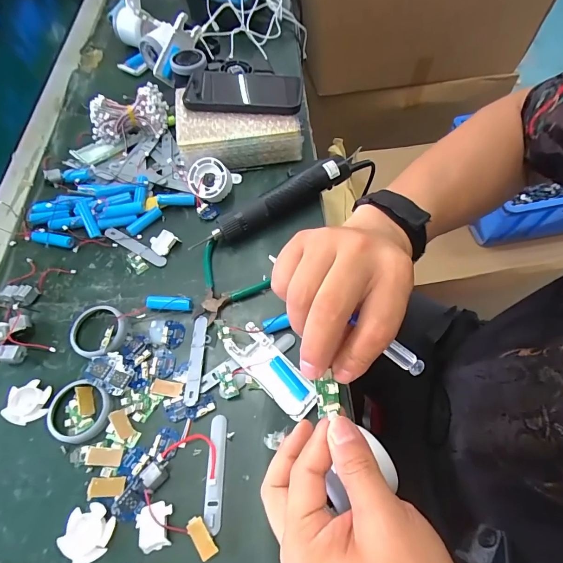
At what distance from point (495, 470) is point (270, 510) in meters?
0.210

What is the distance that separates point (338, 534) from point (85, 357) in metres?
0.312

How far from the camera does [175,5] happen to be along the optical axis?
28.75 inches

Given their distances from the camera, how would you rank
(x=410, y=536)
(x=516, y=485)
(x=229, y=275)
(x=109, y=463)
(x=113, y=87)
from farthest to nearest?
1. (x=113, y=87)
2. (x=229, y=275)
3. (x=109, y=463)
4. (x=516, y=485)
5. (x=410, y=536)

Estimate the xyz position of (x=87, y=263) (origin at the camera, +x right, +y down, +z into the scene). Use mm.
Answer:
(-241, -22, 436)

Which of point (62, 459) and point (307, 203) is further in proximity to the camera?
point (307, 203)

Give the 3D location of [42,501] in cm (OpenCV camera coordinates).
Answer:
(-21.3, 19.6, 31.4)

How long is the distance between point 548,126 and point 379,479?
32.0 centimetres

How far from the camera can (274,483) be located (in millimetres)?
235

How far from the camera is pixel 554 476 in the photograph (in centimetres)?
25.5

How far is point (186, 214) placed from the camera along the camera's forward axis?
18.69 inches

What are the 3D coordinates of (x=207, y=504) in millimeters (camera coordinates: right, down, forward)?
(-65, 195, 306)

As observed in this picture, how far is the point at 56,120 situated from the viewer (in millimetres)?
542

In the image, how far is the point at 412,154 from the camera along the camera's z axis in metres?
0.953

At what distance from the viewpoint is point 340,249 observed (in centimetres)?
21.3

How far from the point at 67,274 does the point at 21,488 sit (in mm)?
225

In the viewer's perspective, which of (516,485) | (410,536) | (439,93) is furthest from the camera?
(439,93)

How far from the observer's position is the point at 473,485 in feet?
1.109

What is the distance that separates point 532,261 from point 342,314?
32.08 inches

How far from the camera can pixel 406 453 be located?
444 mm

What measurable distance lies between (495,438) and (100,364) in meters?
0.372
